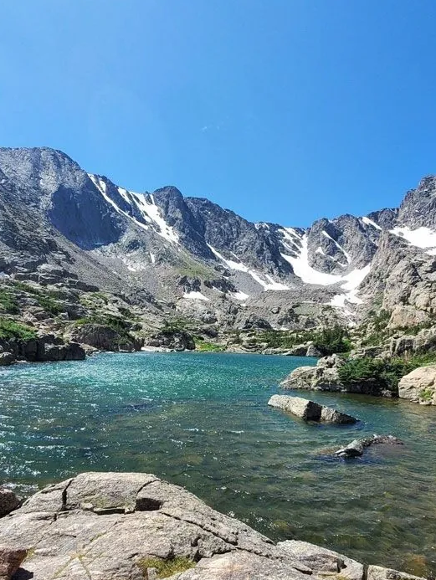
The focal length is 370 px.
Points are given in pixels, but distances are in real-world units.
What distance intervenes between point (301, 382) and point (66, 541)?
44528 mm

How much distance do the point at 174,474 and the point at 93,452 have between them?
5225 mm

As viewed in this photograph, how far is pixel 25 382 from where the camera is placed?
4176 cm

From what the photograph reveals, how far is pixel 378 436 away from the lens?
79.5 feet

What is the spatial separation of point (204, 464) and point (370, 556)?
8.99 meters

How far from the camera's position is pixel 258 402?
36.5 metres

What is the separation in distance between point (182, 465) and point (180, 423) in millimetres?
8482

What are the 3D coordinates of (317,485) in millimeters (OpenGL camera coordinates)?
(4422, -8798, -15973)

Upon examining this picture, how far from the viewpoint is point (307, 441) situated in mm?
23079

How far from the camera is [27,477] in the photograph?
15.3 m

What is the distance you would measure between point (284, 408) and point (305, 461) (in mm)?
13380

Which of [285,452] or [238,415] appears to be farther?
[238,415]

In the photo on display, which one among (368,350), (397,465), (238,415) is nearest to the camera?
(397,465)

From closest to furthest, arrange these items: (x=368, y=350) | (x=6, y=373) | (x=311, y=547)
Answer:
(x=311, y=547)
(x=6, y=373)
(x=368, y=350)

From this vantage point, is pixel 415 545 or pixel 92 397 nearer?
pixel 415 545

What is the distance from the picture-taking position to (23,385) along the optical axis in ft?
130

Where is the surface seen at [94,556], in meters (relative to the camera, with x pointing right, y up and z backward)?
(-2.63, -5.67, -7.37)

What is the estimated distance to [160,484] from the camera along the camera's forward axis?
10.7 m

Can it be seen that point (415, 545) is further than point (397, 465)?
No

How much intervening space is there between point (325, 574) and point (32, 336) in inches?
3007

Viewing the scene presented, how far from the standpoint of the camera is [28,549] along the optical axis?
7751 millimetres

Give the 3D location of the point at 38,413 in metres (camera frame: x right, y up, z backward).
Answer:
(-13.61, -9.43, -26.99)

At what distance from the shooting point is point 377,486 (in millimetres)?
16237
